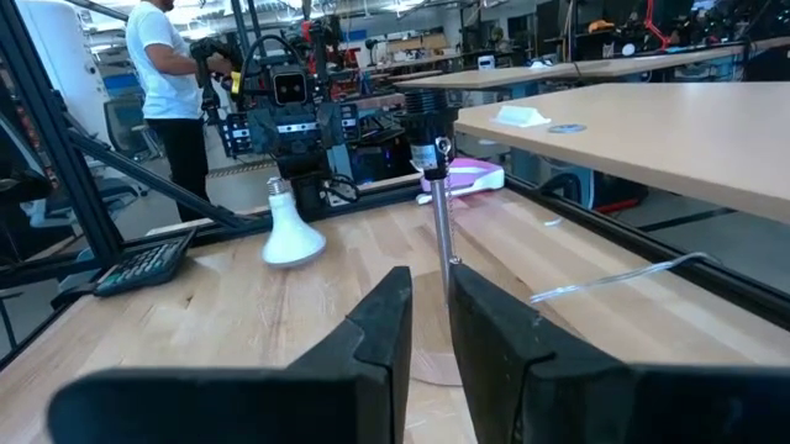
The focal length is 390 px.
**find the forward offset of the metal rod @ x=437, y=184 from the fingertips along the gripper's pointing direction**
Still 22 centimeters.

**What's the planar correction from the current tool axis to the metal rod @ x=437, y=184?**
It's 2 centimeters to the right and 3 centimeters down in the gripper's frame.

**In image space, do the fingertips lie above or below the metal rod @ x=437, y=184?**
In the picture, the fingertips are below the metal rod @ x=437, y=184.

